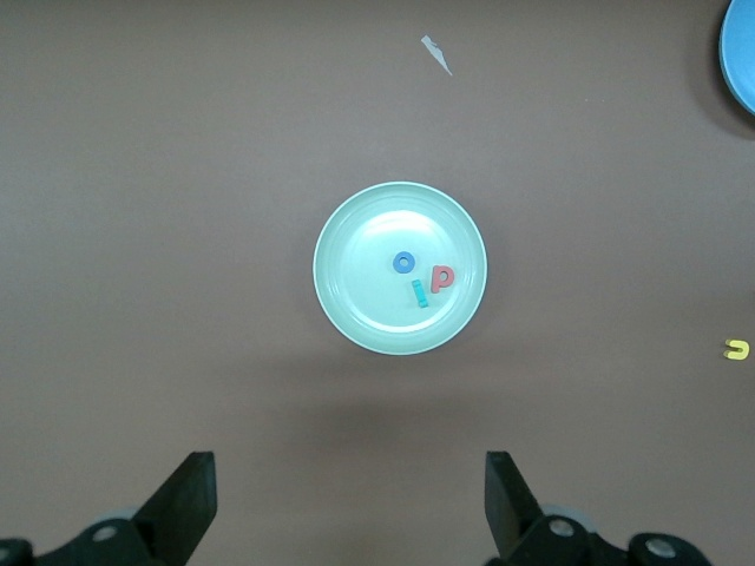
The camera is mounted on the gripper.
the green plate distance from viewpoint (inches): 21.3
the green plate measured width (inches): 7.8
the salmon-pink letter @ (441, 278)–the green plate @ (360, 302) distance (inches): 3.9
